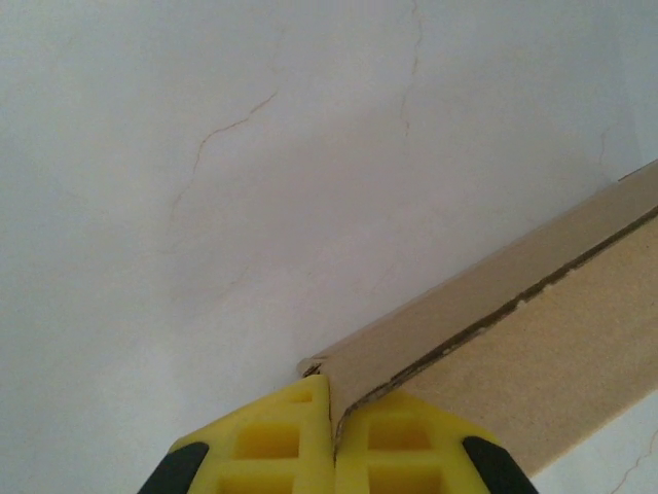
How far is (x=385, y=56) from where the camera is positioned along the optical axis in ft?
1.115

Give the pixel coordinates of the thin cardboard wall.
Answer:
[483, 310]

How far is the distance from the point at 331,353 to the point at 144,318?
0.123 m

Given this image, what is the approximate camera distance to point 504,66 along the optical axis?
34.6cm

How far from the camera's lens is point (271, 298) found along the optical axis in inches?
10.60

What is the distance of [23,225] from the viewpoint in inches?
10.73

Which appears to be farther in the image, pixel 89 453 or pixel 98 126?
pixel 98 126

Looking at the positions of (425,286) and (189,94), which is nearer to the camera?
(425,286)

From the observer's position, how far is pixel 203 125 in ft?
1.006

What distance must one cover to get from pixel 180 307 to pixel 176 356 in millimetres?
31

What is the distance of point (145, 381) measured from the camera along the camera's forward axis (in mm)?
248

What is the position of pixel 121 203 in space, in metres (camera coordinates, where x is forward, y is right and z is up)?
(0.283, -0.146, 0.030)

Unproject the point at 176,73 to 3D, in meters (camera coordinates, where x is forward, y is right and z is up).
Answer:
(0.320, -0.122, 0.137)

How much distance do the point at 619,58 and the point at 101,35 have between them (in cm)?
44.7

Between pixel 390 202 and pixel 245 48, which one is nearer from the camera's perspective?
pixel 390 202

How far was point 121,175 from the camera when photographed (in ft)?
0.949

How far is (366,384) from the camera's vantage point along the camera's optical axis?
83mm

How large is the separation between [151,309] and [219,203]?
8.5 centimetres
